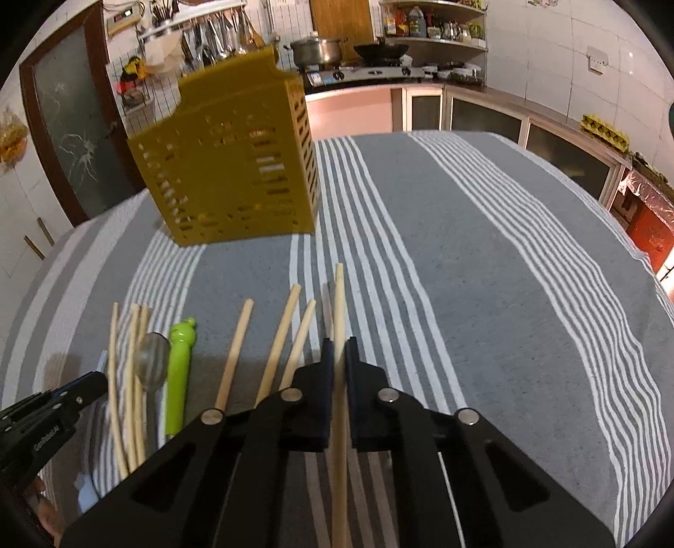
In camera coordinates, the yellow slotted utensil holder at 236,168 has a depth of 18.0 cm.
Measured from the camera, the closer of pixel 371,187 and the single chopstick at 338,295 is the single chopstick at 338,295.
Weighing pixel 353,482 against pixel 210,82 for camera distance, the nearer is pixel 353,482.
